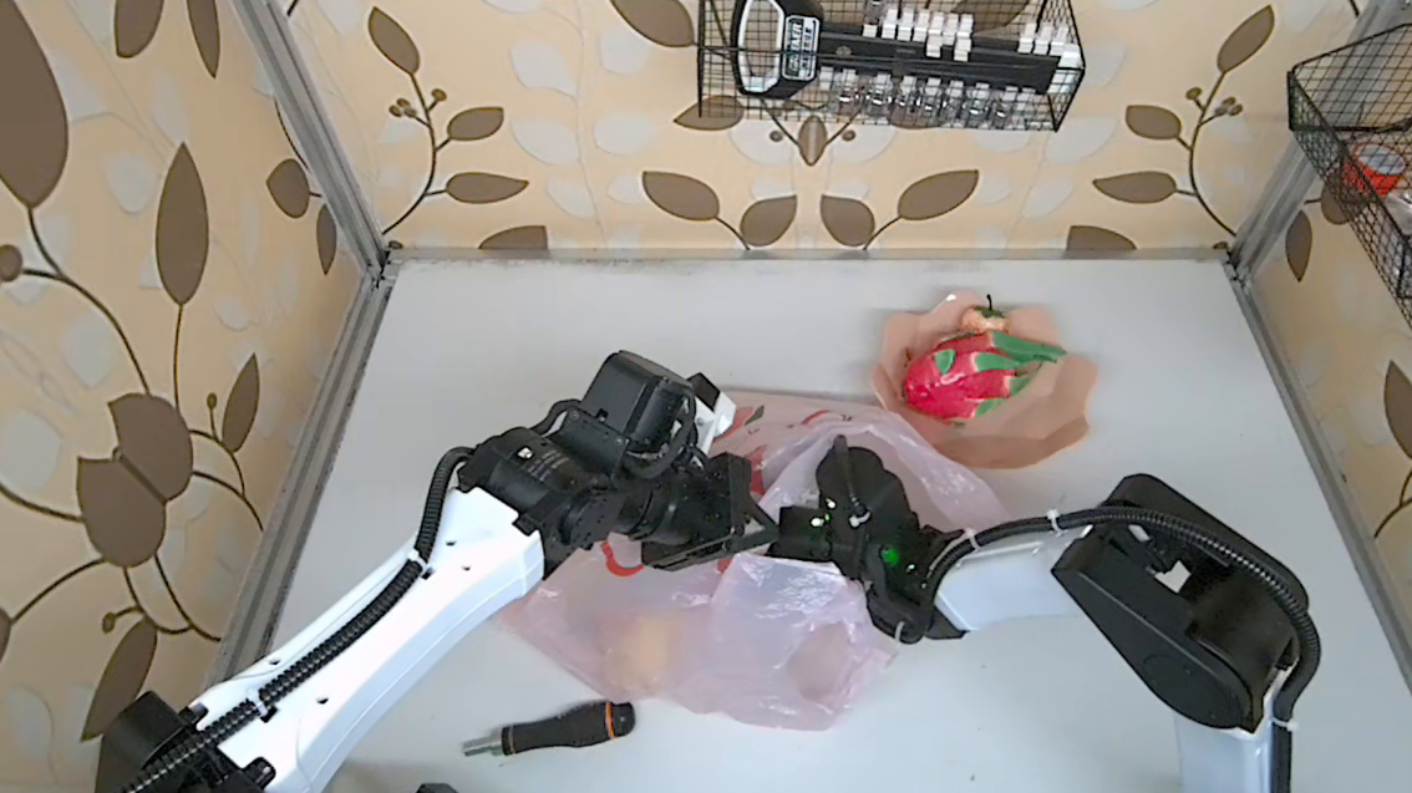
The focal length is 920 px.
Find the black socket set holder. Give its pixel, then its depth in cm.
(786, 42), 85.6 cm
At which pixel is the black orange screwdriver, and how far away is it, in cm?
(607, 721), 81.9 cm
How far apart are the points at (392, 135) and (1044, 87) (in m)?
0.757
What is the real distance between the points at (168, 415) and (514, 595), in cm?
54.6
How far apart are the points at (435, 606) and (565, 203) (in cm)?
79.7
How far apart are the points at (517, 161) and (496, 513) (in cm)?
71.5
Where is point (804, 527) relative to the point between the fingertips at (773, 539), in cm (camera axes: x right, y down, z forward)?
2.9, 0.0, 5.1
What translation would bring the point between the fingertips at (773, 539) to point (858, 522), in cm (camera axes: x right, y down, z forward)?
6.6, -2.1, -3.6
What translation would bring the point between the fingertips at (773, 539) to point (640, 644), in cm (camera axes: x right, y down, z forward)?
-11.7, 10.6, 6.1
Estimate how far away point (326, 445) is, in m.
1.074
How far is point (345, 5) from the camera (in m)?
0.991
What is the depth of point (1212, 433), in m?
1.041
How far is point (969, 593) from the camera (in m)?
0.678
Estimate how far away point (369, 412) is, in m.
1.101
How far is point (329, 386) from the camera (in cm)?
116.0
